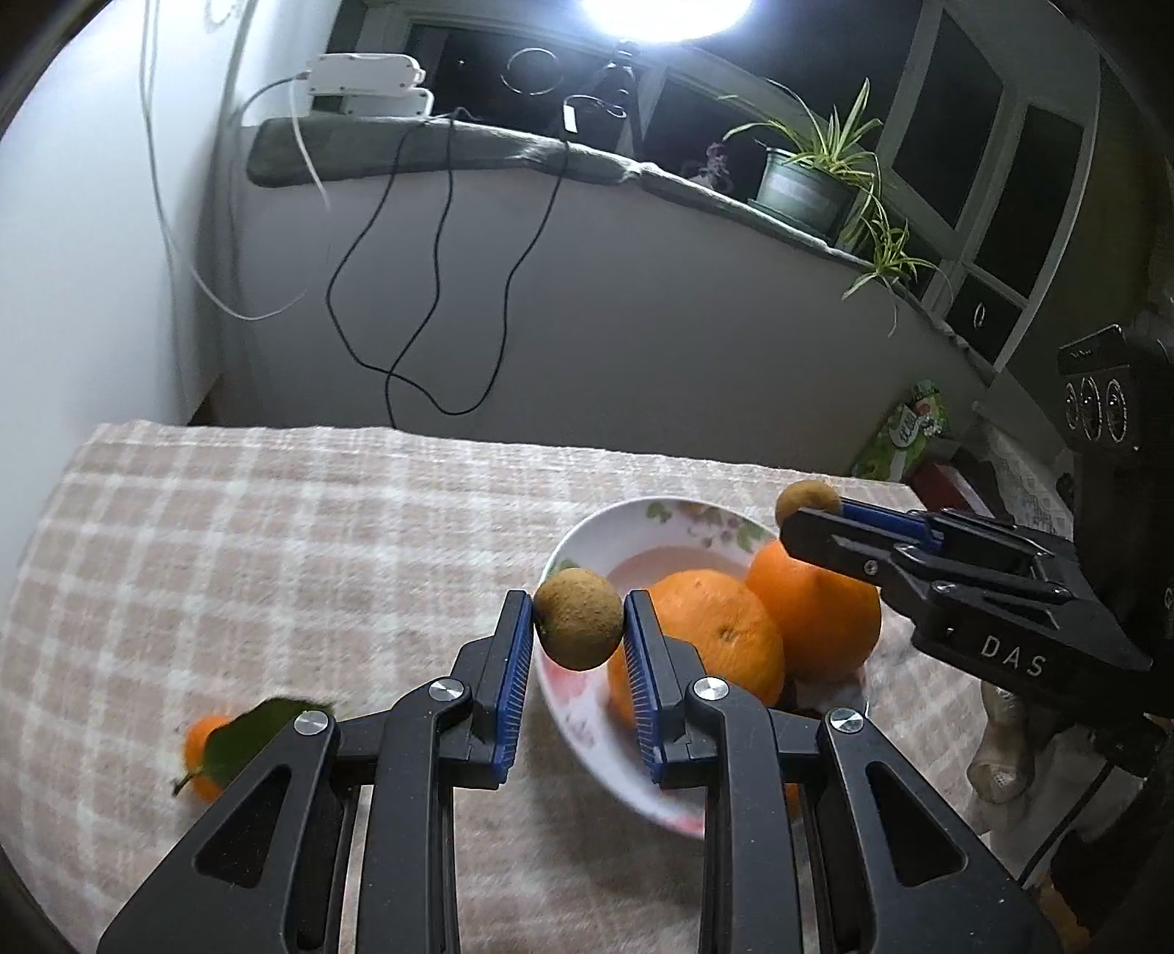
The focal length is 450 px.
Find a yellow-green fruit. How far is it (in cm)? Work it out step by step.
Location: (577, 604)
Opposite edges: (568, 568), (591, 669)
Size in the image = √((591 - 568)² + (669 - 568)²) = 104 px
Physical size ≈ 2.7 cm
Depth = focal length · physical size / size in the image = 450 · 2.7 / 104 = 11.7 cm
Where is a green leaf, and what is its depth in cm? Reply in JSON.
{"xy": [234, 743], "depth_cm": 11.1}
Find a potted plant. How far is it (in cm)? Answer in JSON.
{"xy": [808, 187], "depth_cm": 48.6}
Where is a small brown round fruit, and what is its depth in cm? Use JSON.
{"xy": [817, 494], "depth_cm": 15.4}
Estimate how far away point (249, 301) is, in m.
0.395
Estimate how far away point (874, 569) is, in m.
0.120
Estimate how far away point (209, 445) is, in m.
0.209
